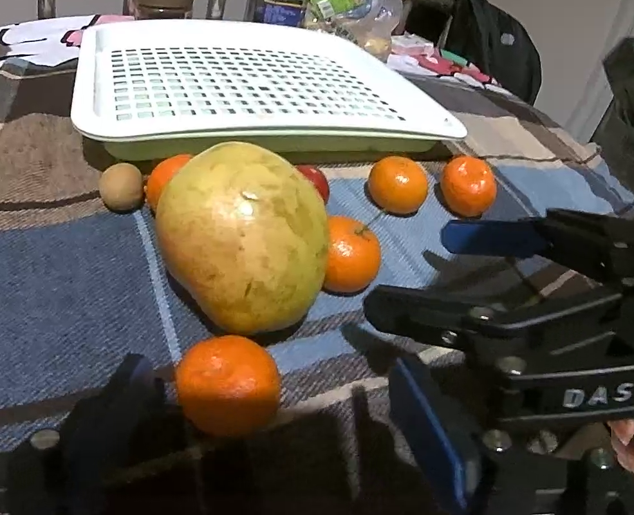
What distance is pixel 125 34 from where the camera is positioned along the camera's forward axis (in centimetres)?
33.3

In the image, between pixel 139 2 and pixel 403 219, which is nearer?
pixel 403 219

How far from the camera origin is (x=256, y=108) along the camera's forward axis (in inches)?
11.63

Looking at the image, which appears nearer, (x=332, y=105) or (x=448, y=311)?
(x=448, y=311)

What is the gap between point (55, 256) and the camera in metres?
0.160

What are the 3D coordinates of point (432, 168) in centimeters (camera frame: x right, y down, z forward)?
(10.2, -7.6, 32.8)

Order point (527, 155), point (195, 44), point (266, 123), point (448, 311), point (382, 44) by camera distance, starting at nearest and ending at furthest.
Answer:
point (448, 311) → point (266, 123) → point (195, 44) → point (527, 155) → point (382, 44)

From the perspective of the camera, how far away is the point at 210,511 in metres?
0.111

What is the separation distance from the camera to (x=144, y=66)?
30.9cm

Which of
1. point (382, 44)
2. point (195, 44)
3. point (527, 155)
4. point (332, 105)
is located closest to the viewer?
point (332, 105)

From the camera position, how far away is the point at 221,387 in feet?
0.390

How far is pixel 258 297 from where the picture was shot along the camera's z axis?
132 mm

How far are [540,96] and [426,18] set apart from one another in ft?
4.358

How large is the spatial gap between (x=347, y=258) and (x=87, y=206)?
0.143 metres

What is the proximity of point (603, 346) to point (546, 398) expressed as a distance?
0.027 meters

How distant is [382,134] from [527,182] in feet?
0.704

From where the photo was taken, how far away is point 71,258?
16.3 cm

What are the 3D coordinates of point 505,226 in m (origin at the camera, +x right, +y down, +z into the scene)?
(0.099, -0.016, 0.190)

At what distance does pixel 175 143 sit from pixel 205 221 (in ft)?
0.384

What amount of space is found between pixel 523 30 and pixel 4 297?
3.942 feet

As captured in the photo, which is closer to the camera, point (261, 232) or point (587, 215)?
point (261, 232)

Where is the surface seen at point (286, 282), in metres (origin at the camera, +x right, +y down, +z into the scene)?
(-0.011, 0.009, 0.135)

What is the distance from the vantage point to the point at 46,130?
21.6 cm
